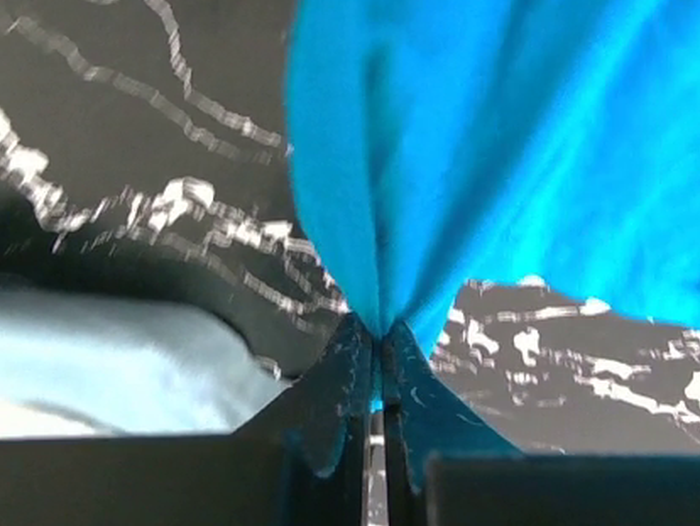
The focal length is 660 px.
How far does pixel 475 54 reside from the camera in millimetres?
154

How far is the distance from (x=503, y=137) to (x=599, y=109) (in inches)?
1.17

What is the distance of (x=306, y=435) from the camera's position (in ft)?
0.27

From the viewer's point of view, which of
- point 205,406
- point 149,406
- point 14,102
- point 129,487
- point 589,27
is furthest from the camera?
point 149,406

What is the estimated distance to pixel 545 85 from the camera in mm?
156

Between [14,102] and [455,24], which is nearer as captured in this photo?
[455,24]

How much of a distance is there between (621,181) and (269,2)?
0.360 ft

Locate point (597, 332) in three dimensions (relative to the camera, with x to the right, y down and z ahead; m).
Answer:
(0.095, 0.026, 0.247)

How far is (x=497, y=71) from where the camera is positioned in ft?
0.51

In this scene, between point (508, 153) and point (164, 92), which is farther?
point (164, 92)

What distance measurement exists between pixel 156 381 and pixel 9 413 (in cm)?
9.8

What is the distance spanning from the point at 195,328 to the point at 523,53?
175 millimetres

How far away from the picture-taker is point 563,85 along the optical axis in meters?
0.16

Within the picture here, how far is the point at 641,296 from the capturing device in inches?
8.61

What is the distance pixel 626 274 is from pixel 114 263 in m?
0.19

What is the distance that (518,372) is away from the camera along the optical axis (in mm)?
276

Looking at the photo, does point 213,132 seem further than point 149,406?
No

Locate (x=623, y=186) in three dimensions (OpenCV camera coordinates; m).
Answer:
(0.080, -0.022, 0.187)

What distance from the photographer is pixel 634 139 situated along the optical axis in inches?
6.91

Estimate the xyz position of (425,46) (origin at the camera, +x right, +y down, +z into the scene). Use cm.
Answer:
(1.8, -5.1, 15.2)

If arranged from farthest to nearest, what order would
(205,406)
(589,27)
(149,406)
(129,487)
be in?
(149,406) → (205,406) → (589,27) → (129,487)

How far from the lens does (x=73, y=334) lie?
0.26 meters

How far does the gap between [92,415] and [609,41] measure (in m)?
0.26
